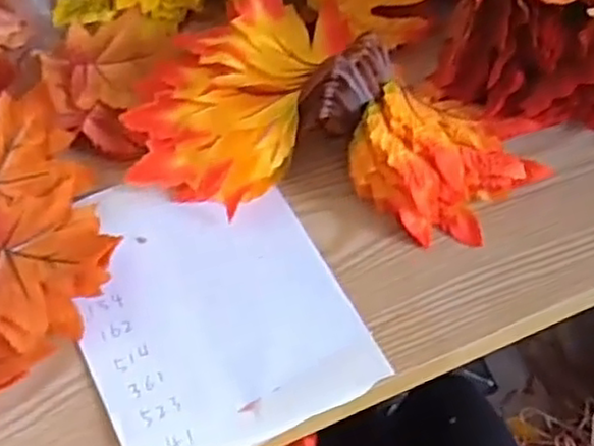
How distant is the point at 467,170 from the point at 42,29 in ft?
0.996

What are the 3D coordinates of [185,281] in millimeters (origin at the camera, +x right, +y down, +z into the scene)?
(-62, 34, 408)

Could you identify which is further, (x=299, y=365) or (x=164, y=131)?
(x=164, y=131)

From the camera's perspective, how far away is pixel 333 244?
0.414 meters

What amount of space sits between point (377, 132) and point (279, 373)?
0.141 m

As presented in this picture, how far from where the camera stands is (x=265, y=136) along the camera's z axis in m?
0.415

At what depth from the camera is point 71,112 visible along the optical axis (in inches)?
17.91

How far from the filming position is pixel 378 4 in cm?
46.6

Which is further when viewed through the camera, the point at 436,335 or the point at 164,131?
the point at 164,131

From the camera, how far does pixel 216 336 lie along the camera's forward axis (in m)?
0.392

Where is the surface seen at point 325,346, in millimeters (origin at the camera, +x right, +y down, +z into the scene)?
(15, 67, 383)

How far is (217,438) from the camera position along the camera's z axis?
0.363m

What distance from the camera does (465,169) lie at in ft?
1.327

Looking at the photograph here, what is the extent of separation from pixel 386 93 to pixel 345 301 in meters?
0.119

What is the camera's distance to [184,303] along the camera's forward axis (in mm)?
402

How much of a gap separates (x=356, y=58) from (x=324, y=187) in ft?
0.250

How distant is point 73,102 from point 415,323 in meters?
0.247

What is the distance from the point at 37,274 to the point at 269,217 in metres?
0.131

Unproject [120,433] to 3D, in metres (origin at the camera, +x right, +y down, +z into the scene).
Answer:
(-0.089, 0.107, 0.363)

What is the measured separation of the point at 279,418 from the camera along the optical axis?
0.365 m
